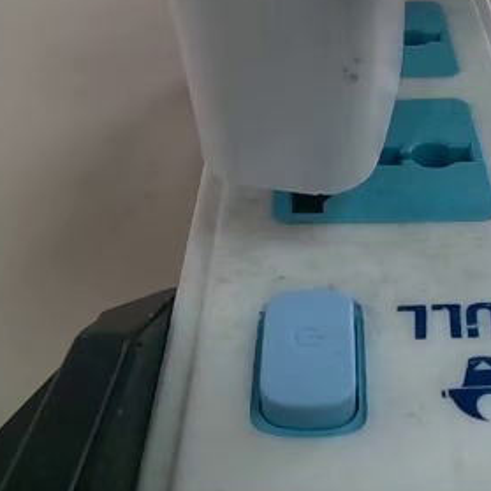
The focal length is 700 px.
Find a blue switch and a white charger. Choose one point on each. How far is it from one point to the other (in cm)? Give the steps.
Blue switch: pixel (308, 363), depth: about 7.9 cm
White charger: pixel (275, 9), depth: about 7.2 cm
Offset across the image: about 3.8 cm
Depth offset = 7.9 - 7.2 = 0.7 cm
Straight-line distance = sqrt(offset across the image^2 + depth offset^2) = sqrt(3.8^2 + 0.7^2) = 3.9 cm
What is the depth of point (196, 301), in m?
0.093
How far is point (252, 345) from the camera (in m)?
0.086
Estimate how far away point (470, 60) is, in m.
0.137
